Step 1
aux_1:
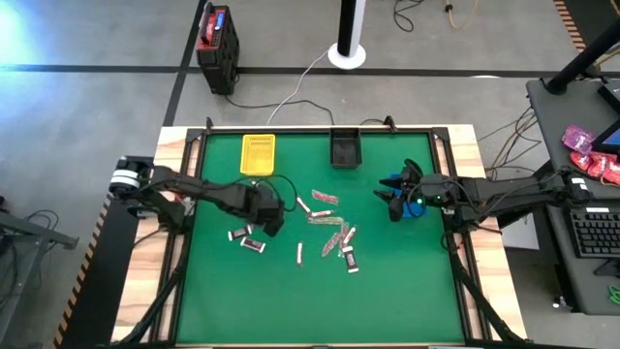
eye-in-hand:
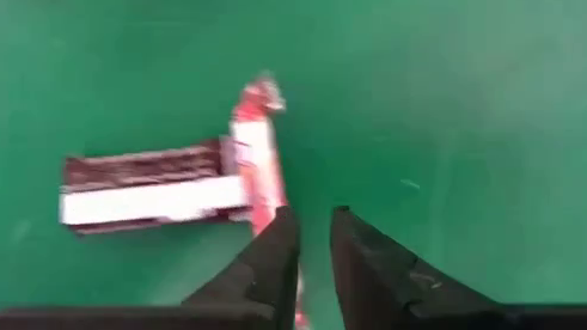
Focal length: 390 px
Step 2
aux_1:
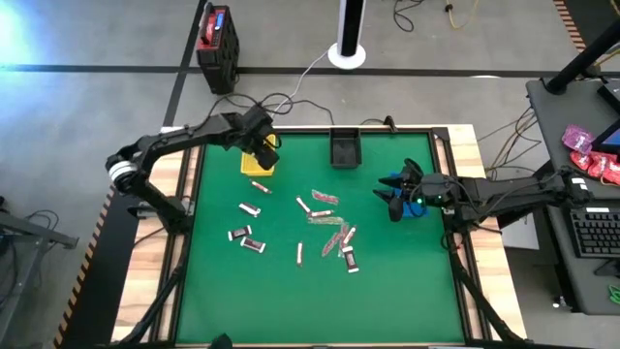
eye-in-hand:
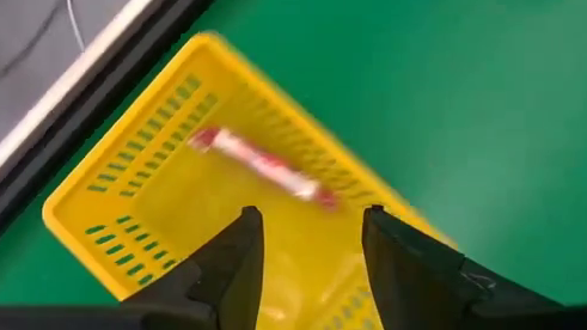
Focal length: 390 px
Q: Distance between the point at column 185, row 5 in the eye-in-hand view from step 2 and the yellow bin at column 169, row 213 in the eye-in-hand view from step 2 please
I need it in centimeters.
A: 11.8 centimetres.
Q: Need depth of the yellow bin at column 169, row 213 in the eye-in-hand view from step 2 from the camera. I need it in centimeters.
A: 22.0 centimetres.
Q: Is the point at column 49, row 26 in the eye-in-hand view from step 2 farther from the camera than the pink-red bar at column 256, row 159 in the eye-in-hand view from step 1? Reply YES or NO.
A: YES.
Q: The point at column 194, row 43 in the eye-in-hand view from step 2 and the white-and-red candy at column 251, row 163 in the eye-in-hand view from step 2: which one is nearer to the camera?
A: The point at column 194, row 43 in the eye-in-hand view from step 2.
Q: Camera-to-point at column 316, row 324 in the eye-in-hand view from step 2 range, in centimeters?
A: 21.2 centimetres.
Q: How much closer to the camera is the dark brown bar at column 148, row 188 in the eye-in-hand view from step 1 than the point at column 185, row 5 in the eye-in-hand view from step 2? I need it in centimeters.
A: 7.8 centimetres.
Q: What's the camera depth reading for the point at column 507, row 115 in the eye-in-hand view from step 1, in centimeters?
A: 13.9 centimetres.
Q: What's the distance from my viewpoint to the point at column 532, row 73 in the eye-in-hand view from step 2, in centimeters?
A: 21.9 centimetres.
